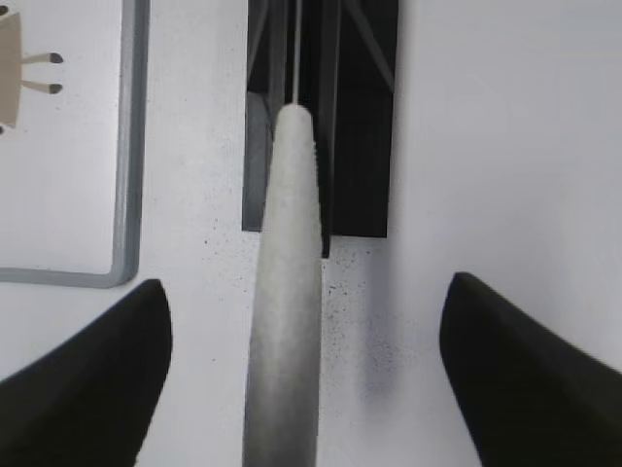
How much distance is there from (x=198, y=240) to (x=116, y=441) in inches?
6.90

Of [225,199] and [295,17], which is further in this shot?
[225,199]

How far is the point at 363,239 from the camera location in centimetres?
25.8

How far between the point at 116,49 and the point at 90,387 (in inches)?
8.54

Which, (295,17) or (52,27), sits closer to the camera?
(295,17)

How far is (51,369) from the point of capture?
0.08 metres

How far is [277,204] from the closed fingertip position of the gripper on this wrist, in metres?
0.03

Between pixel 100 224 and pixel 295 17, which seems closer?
pixel 295 17

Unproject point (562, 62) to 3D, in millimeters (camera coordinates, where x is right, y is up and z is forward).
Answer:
(128, 79, 247)

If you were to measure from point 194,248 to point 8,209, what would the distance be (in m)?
0.10

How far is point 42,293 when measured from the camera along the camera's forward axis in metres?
0.27

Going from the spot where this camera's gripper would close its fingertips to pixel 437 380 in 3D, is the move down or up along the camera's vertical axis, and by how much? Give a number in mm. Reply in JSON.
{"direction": "down", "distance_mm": 64}

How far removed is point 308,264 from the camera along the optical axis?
0.12m

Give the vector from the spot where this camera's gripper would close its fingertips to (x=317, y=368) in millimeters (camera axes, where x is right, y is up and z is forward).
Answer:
(2, -15, 5)

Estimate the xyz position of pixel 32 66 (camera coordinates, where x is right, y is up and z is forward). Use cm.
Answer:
(-14.8, 7.9, 25.4)

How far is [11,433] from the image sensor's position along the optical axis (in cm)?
6.2

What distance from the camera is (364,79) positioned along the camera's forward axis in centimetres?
22.0

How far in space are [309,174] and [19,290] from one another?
0.727ft

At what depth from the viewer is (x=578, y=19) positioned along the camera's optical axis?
0.805 ft

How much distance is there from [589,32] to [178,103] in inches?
8.53

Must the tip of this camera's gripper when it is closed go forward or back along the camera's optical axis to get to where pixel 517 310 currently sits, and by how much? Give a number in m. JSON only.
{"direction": "back", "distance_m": 0.022}

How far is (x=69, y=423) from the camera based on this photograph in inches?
2.87

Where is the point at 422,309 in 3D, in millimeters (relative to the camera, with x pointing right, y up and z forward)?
(59, -51, 258)

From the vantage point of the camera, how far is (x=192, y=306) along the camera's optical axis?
0.864 ft
